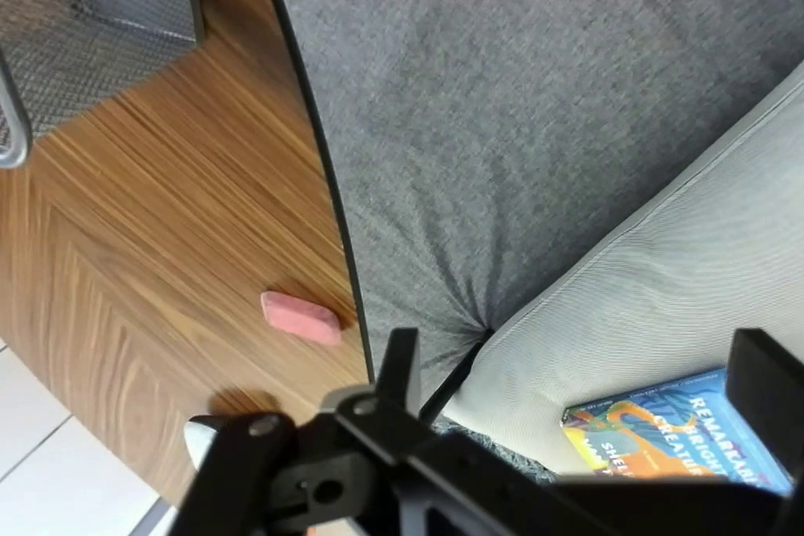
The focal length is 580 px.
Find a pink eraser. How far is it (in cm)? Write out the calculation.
Position in the image: (300, 318)
Endpoints: (261, 303), (341, 333)
Apparent size = √((341 - 261)² + (333 - 303)²) = 85 px
Actual size ≈ 5.3 cm
Depth = focal length · actual size / apparent size = 580 · 5.3 / 85 = 36.2 cm
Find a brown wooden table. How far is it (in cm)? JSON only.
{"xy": [158, 227], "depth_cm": 34.9}
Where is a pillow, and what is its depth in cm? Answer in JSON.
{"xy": [668, 314], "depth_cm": 63.4}
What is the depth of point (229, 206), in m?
0.32
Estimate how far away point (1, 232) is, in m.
0.42
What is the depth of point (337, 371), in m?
0.37
